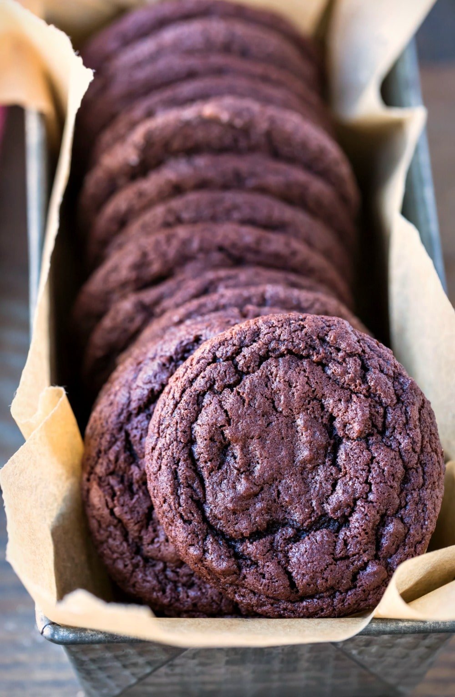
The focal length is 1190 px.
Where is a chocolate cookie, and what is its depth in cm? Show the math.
Pixel: (295, 465)
Opposite edges: (222, 335), (374, 605)
Apparent size = √((374 − 222)² + (605 − 335)²) = 310 px
Real size ≈ 7.4 cm
Distance = focal length × real size ÷ apparent size = 1190 × 7.4 ÷ 310 = 28.4 cm
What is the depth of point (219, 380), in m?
0.284
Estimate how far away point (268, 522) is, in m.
0.283
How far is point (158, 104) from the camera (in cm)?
36.8
